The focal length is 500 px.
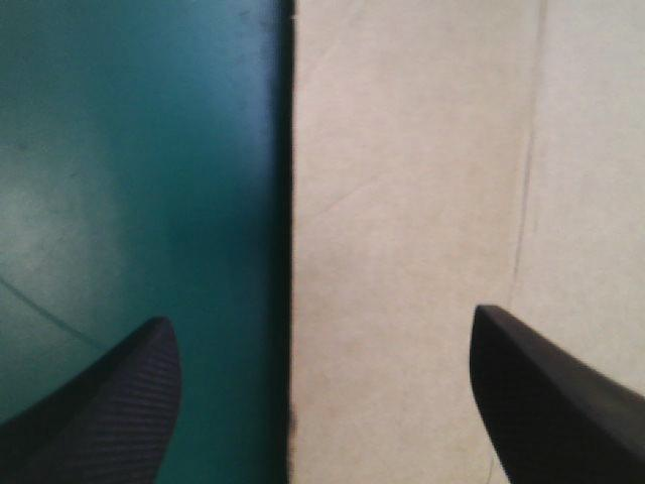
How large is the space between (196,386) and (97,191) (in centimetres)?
8.5

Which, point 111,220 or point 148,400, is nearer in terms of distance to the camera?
point 148,400

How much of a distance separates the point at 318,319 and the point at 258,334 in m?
0.025

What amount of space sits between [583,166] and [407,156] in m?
0.078

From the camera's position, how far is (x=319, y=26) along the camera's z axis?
181 mm

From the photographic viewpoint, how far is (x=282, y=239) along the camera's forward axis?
195mm

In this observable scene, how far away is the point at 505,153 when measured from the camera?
0.675 ft

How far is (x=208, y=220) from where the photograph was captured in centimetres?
18.8

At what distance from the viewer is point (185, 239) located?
18.7cm

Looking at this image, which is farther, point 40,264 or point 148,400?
point 40,264

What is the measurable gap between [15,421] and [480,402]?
9.2 cm

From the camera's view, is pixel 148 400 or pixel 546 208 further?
pixel 546 208

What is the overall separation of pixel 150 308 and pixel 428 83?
5.40 inches

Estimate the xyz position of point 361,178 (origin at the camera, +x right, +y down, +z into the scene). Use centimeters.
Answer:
(1.7, -1.5, 19.5)

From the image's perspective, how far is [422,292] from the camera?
20.9cm

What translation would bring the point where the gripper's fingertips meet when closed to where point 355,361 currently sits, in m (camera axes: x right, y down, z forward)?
(0.014, 0.028, 0.086)

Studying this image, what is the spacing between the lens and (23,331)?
0.182 m

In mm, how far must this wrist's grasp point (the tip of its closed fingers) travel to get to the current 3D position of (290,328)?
80

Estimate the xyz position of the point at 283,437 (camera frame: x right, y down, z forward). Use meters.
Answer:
(-0.015, 0.093, 0.211)

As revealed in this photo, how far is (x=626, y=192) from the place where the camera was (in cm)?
22.0

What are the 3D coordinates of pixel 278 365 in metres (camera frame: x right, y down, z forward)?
(-0.016, 0.061, 0.204)

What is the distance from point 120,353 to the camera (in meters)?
0.098

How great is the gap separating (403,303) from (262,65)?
0.360 feet

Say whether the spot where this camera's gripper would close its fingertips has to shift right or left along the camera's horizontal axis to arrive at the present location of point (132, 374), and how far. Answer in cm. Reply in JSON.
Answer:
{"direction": "left", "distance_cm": 3.6}

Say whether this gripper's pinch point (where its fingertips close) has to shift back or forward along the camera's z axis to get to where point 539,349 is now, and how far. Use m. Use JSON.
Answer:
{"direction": "back", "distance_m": 0.026}

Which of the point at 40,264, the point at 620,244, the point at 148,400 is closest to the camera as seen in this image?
the point at 148,400

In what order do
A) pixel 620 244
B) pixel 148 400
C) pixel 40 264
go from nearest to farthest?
pixel 148 400
pixel 40 264
pixel 620 244
